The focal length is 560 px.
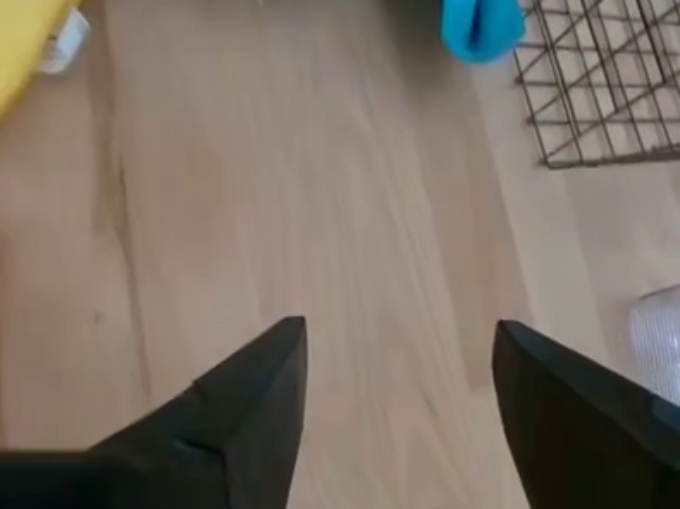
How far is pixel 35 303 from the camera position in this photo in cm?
19.7

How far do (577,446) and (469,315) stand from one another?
0.193 metres

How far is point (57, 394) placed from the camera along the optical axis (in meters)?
0.193

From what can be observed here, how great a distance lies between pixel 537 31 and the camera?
13.16 inches

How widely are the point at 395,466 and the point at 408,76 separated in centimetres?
18.9

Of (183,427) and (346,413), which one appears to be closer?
(183,427)

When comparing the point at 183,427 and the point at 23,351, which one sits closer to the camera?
the point at 183,427

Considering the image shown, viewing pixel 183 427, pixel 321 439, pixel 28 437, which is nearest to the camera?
pixel 183 427

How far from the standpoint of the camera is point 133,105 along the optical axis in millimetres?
228

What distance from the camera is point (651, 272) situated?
32.2 centimetres

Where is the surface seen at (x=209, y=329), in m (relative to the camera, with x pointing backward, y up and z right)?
(-0.218, -0.029, -0.050)

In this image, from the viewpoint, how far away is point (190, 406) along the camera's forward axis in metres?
0.068

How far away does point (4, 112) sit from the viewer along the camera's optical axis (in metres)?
0.207

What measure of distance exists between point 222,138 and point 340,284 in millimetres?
81

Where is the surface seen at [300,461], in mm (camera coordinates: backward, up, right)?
(-219, -81, -15)

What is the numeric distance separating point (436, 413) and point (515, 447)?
157 millimetres

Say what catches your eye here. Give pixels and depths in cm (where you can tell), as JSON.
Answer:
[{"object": "wood table", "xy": [367, 222], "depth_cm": 25.6}, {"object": "wire-mesh basket", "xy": [625, 50]}]

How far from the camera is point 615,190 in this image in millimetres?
327
